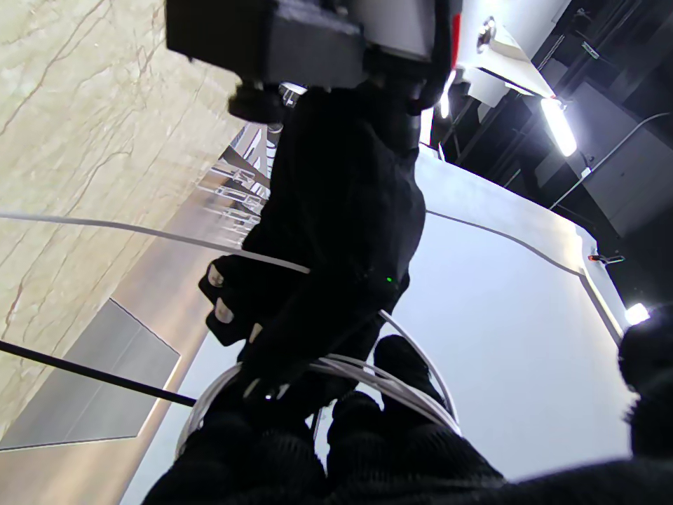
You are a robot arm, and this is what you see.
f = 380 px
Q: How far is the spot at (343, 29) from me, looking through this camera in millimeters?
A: around 101 mm
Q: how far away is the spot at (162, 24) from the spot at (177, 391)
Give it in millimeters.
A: around 457 mm
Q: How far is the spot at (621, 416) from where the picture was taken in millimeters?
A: around 870 mm
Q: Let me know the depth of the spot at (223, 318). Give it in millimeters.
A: around 187 mm
